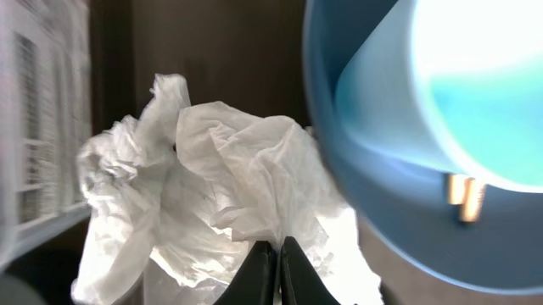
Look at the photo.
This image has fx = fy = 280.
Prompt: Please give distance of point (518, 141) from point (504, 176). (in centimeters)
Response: The actual distance between point (518, 141) and point (504, 176) is close to 2.9 cm.

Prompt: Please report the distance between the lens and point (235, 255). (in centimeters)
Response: The distance between the lens and point (235, 255) is 11.5 cm.

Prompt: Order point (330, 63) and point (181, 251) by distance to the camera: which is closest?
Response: Of point (330, 63) and point (181, 251), the camera is closer to point (181, 251).

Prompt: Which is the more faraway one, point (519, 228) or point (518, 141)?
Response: Comparing how far point (519, 228) and point (518, 141) are from the camera, the farther is point (519, 228).

